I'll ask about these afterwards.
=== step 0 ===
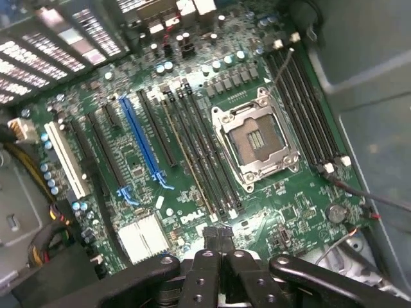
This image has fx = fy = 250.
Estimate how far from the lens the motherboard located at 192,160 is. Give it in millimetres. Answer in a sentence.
From the viewpoint of this photo, the motherboard located at 192,160 is 282 mm away.
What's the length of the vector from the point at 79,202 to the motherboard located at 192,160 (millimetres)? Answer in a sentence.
Measured in 3D, the distance from the point at 79,202 to the motherboard located at 192,160 is 135 mm.
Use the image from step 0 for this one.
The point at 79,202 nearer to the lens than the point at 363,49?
no
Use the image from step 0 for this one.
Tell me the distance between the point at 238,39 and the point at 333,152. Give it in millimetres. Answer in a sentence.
The distance of the point at 238,39 from the point at 333,152 is about 166 mm.
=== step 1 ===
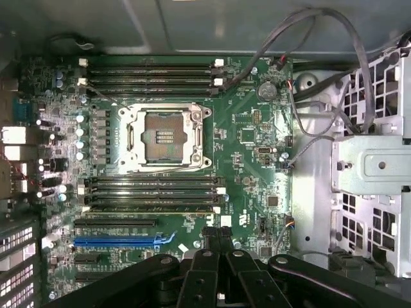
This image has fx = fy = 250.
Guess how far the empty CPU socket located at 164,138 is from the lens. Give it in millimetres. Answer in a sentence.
The distance between the lens and the empty CPU socket located at 164,138 is 282 mm.
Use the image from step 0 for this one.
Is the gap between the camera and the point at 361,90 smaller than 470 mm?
yes
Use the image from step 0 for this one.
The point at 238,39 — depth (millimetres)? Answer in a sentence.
The point at 238,39 appears at a camera distance of 281 mm.
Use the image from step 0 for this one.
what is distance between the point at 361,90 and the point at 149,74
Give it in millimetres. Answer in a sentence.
The actual distance between the point at 361,90 and the point at 149,74 is close to 214 mm.
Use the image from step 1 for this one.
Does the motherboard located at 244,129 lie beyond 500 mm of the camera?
no
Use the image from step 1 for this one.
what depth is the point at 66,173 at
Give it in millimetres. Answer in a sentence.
The distance between the lens and the point at 66,173 is 284 mm.
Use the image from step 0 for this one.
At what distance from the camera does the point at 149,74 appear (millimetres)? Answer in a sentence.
The estimated depth of the point at 149,74 from the camera is 280 mm.
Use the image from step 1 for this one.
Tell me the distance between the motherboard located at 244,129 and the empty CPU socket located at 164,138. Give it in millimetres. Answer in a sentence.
The 3D distance between the motherboard located at 244,129 and the empty CPU socket located at 164,138 comes to 90 mm.
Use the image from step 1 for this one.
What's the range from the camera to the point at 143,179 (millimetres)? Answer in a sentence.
The point at 143,179 lies at roughly 283 mm from the camera.
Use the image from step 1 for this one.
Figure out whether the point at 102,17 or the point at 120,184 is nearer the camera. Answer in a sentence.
Measured from the camera, the closer of the point at 120,184 and the point at 102,17 is the point at 102,17.
